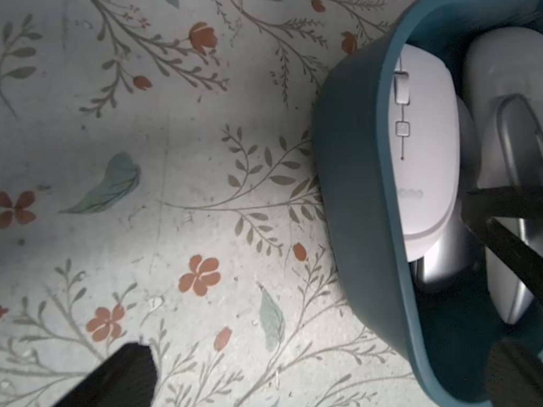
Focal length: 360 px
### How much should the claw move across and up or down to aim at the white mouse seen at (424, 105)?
right: 1.9 in and up: 1.4 in

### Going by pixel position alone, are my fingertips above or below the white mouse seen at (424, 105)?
below

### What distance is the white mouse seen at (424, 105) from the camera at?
6.3 in

